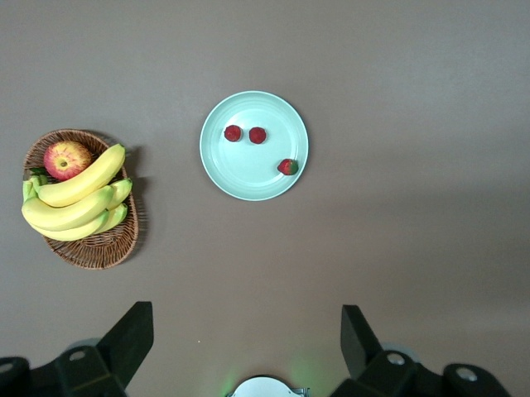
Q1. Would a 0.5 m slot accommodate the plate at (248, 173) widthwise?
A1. yes

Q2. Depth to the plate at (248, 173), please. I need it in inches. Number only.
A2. 24.3

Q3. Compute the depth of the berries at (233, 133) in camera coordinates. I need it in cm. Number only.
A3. 58.4

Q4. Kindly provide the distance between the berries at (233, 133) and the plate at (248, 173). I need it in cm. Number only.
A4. 8.2

